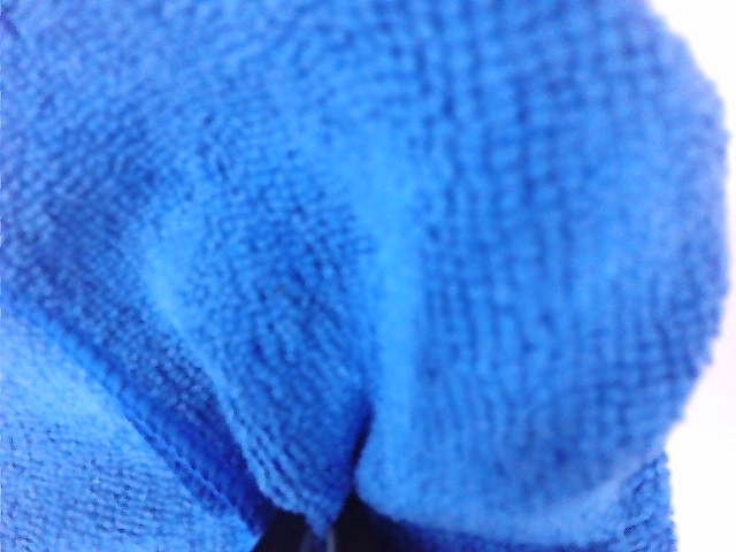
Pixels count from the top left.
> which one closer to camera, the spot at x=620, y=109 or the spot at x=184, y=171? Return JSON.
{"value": "spot at x=620, y=109"}
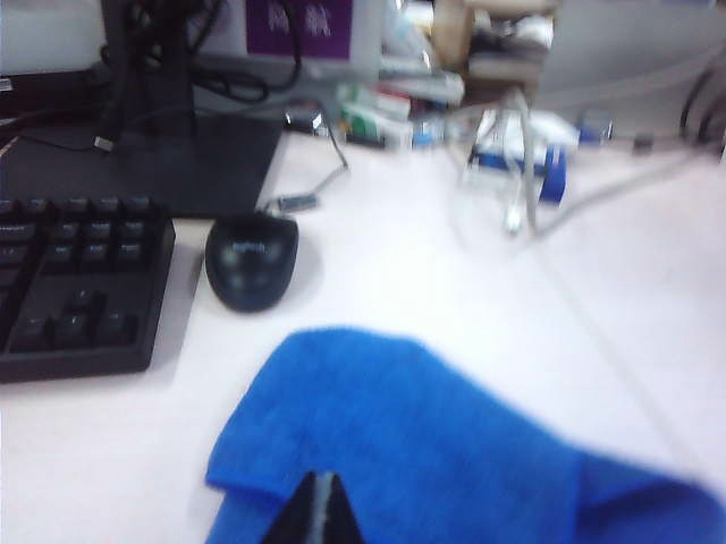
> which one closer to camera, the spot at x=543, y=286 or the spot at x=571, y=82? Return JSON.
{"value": "spot at x=543, y=286"}
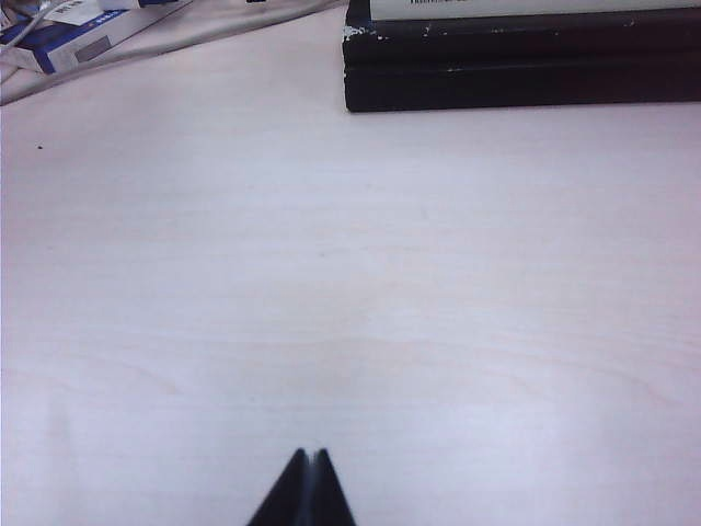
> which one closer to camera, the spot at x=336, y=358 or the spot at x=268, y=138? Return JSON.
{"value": "spot at x=336, y=358"}
